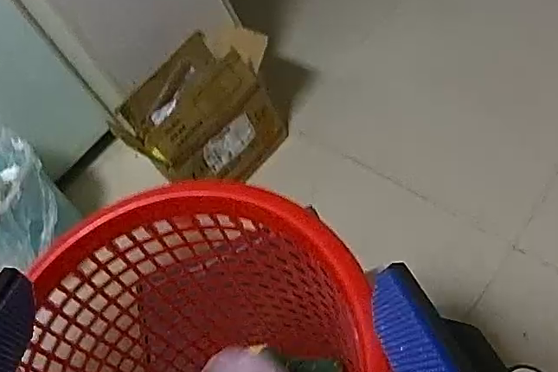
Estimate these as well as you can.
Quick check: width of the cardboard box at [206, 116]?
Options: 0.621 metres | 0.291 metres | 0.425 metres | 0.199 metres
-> 0.291 metres
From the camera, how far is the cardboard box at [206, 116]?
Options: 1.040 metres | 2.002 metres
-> 1.040 metres
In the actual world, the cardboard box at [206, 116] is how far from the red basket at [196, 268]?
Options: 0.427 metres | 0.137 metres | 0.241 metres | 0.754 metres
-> 0.754 metres
